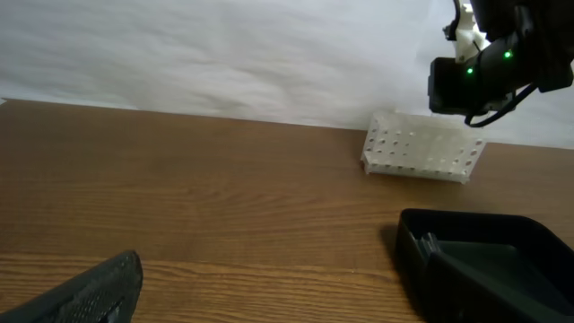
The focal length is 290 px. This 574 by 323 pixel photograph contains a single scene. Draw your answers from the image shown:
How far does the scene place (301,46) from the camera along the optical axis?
1.820ft

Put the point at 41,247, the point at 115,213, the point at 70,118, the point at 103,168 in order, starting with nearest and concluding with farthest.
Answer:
the point at 41,247, the point at 115,213, the point at 103,168, the point at 70,118

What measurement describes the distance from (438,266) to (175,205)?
338 millimetres

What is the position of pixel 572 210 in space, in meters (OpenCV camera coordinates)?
(0.471, 0.078, 0.467)

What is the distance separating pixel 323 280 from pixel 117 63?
1.795 feet

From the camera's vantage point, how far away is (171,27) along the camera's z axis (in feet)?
1.742

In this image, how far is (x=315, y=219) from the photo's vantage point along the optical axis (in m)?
0.376

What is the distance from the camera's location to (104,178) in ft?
1.316

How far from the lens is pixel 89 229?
12.62 inches

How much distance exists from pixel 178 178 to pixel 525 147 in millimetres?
759

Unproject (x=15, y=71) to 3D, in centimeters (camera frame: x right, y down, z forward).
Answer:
(-52.1, -17.9, 56.4)

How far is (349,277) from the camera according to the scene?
0.303 metres

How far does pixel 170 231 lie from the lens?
1.086 ft

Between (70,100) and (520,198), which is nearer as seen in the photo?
(520,198)

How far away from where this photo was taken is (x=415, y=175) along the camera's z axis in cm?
49.3

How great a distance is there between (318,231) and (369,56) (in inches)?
15.09

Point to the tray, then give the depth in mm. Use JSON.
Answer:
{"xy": [411, 247], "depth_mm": 301}

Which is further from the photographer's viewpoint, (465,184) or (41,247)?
(465,184)
